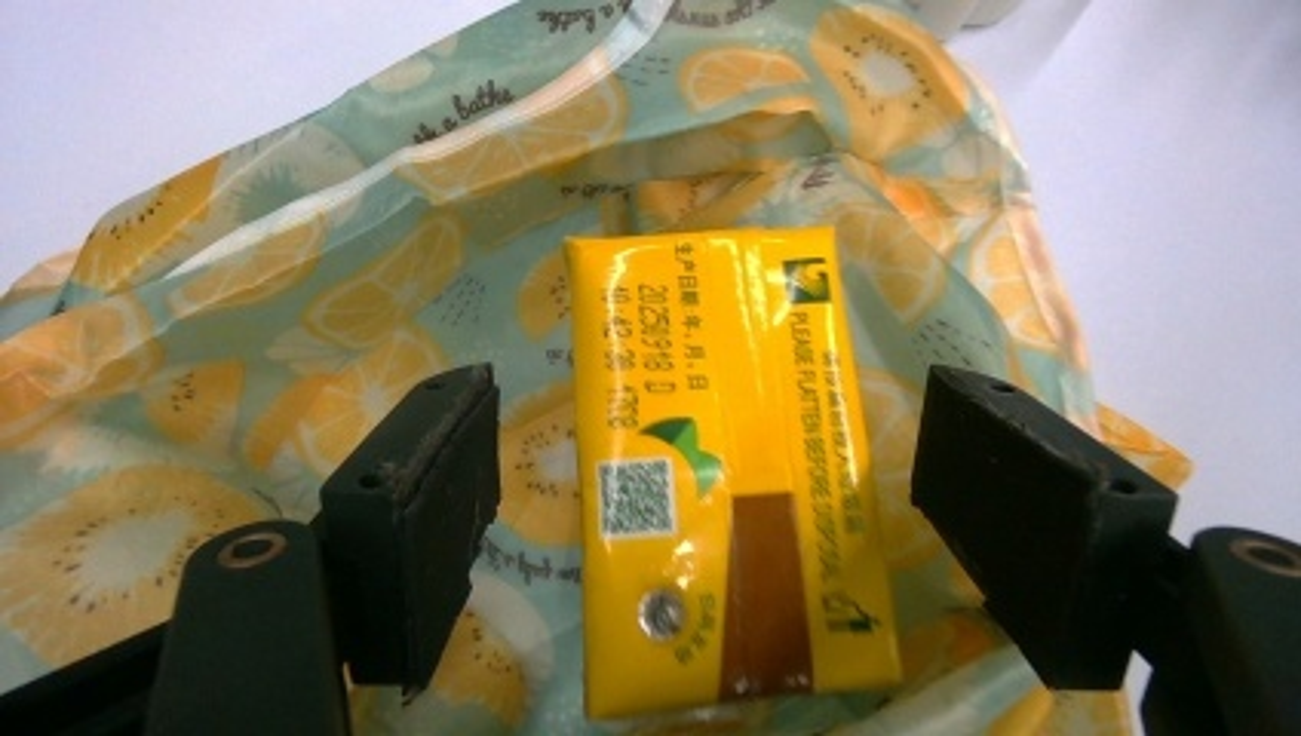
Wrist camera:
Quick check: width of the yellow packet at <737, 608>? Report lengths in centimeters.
roughly 3.8 cm
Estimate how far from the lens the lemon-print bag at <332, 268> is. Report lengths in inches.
The depth is 5.5 in.
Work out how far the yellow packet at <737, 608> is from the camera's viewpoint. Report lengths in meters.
Depth: 0.084 m.
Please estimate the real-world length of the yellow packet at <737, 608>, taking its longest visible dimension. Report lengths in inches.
I'd say 2.4 in.
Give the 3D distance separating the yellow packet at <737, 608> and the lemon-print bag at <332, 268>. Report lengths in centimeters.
That's roughly 10.8 cm.
